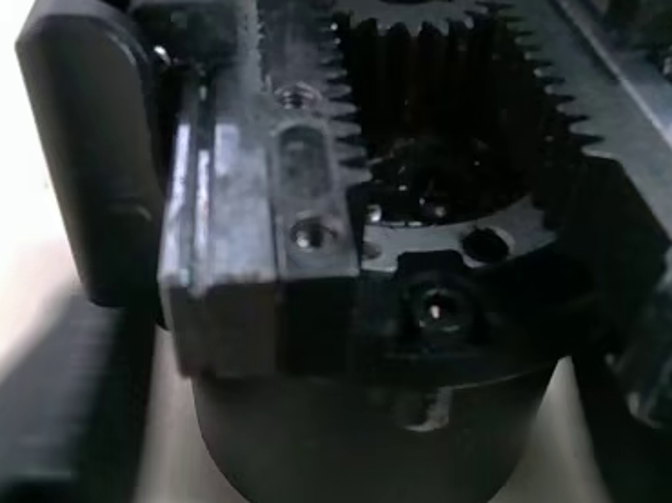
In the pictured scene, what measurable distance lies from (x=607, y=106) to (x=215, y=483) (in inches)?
2.62

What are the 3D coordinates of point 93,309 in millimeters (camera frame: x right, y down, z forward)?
(-23, 6, 68)

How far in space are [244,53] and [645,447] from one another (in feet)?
0.17

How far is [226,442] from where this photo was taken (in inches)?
3.10

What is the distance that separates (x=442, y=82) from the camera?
0.228 ft

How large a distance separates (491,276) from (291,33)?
2.6cm

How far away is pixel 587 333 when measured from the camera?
2.46 inches

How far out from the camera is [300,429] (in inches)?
2.71

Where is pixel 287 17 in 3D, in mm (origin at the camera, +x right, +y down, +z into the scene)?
(-4, -20, 60)

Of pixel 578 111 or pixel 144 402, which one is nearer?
pixel 578 111

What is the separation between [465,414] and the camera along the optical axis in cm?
6.9

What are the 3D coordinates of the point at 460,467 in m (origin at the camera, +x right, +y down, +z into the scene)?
(0.013, 0.022, 0.076)

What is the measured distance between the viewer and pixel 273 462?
75 mm

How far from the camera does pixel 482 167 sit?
0.07 metres

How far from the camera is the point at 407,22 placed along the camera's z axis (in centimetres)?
6.6

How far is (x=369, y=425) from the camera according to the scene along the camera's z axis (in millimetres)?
67

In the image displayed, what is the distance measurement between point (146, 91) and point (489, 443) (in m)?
0.05

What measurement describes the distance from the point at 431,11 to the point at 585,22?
0.01 m

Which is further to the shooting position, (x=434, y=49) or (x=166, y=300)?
(x=434, y=49)
